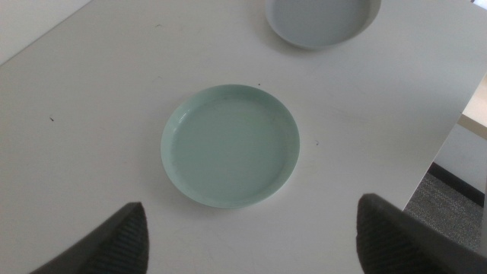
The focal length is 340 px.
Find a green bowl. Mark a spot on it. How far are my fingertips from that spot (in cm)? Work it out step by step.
Where the fingertips would meet: at (254, 226), depth ≈ 11.9 cm
Green bowl: at (230, 140), depth ≈ 48.8 cm
Ahead = object depth - fingertip depth = 48.8 - 11.9 = 36.9 cm
Right of the fingertips ≈ -2.1 cm
Down from the fingertips ≈ -2.6 cm
Distance = √(ahead² + right² + down²) = √(36.9² + (-2.1)² + (-2.6)²) = 37.1 cm
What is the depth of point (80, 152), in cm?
49.4
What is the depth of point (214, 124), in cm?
50.5
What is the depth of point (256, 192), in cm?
43.7
